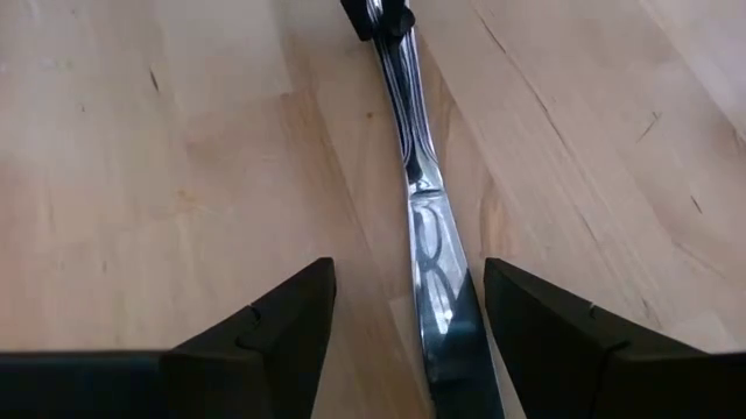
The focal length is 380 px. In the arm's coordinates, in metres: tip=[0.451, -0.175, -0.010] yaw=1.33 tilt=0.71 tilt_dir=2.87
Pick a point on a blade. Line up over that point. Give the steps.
Blade: at (434, 292)
Going straight down, the gripper lands at: (411, 278)
Error right in the picture ≈ 0.006 m
Error up in the picture ≈ -0.004 m
Picture right, in the arm's axes = (cos(yaw), sin(yaw)) = (cos(1.33), sin(1.33)) = (0.238, 0.971)
Picture up, in the arm's axes = (-sin(yaw), cos(yaw)) = (-0.971, 0.238)
Move = error right × picture right + error up × picture up = 0.006 × (0.238, 0.971) + (-0.004) × (-0.971, 0.238) = (0.005, 0.005) m
New position = tip + move = (0.451, -0.175) + (0.005, 0.005) = (0.456, -0.170) m
Length of the move = √(0.005² + 0.005²) = 0.007 m
Lined up already (within 0.02 m)? 0.007 < 0.02, so yes
